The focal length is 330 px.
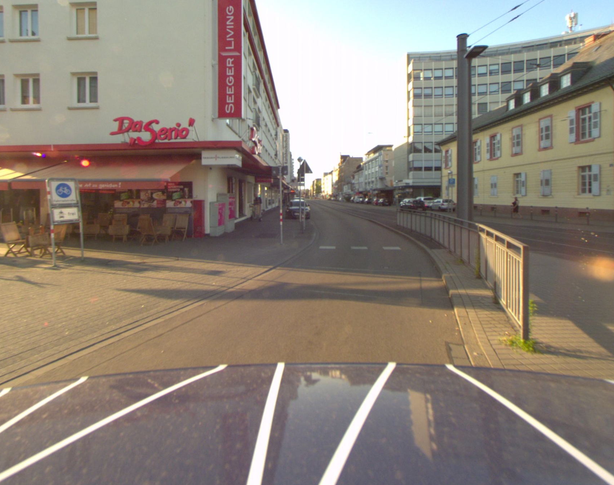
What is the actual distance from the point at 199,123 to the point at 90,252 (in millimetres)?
5978

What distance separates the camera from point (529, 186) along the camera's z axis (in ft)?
96.2

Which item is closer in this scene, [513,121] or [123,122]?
[123,122]

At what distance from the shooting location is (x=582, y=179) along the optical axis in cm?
2420

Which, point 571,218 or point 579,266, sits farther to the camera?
point 571,218

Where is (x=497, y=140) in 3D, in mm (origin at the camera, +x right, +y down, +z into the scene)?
(18850, -10293, 33513)

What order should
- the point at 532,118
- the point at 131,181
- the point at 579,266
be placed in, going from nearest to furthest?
1. the point at 579,266
2. the point at 131,181
3. the point at 532,118

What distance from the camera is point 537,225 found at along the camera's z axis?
20.1 meters

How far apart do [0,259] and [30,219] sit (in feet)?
16.0

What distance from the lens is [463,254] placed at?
23.9ft

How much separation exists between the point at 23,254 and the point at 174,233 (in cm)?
431

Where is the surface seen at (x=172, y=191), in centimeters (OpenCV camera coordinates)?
(-522, -196, 1200)

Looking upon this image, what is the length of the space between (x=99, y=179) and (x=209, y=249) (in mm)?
4045

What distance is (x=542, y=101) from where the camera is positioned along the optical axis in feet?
86.8

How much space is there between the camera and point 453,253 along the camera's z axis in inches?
340

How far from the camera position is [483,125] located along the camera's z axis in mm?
34232

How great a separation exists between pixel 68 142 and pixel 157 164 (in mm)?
4275

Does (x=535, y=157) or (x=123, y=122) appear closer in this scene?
(x=123, y=122)

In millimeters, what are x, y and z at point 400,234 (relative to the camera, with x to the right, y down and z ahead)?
(3827, -381, 14274)

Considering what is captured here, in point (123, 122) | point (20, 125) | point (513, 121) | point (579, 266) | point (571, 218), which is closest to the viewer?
point (579, 266)

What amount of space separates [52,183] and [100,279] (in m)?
4.56

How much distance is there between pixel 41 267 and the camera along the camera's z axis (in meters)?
8.07

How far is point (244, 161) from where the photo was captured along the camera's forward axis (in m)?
14.3
